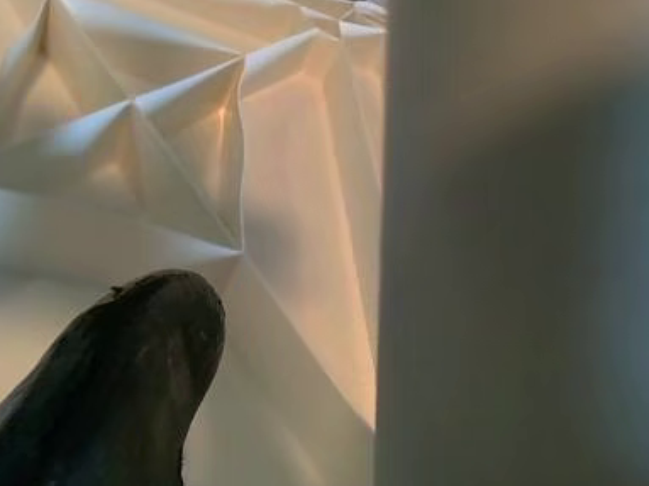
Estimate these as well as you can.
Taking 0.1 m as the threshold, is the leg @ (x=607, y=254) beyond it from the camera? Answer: Nope.
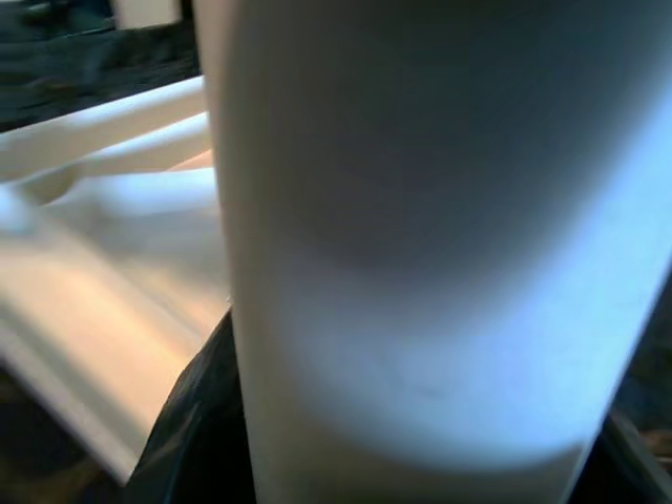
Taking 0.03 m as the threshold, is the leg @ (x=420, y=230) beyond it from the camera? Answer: Yep.
